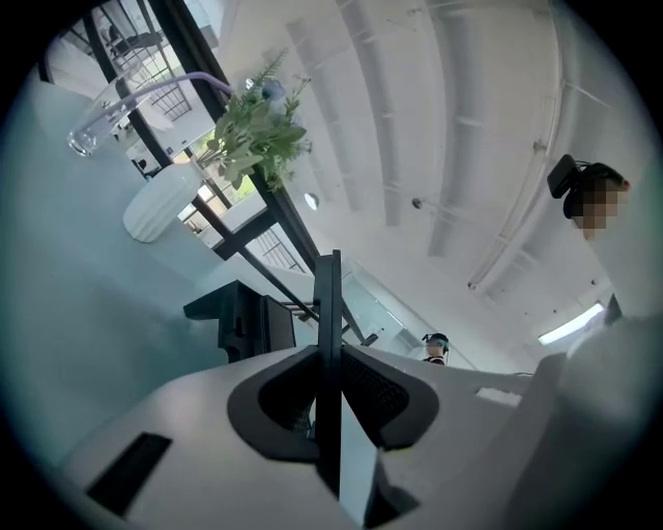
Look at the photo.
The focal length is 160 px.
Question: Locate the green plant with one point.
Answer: 259,128

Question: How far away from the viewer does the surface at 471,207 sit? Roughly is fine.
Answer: 196 centimetres

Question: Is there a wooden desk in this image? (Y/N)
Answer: N

